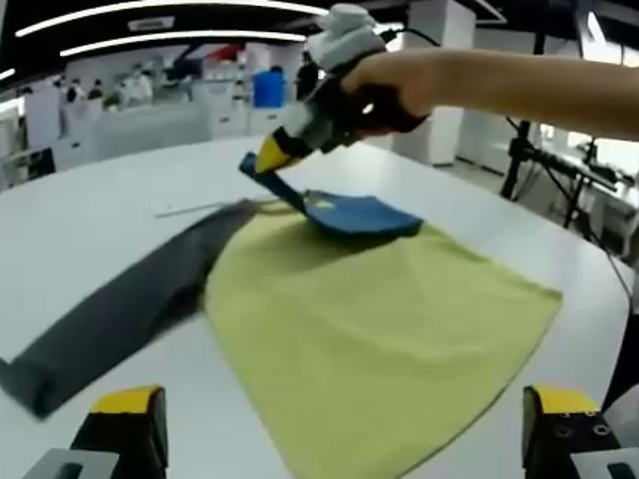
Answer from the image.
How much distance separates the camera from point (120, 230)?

16.4 inches

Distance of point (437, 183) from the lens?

28.2 inches

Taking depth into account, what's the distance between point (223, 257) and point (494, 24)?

222.2 inches

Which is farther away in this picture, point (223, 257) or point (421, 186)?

point (421, 186)

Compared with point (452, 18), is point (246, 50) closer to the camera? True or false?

false

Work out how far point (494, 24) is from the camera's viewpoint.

141.4 inches

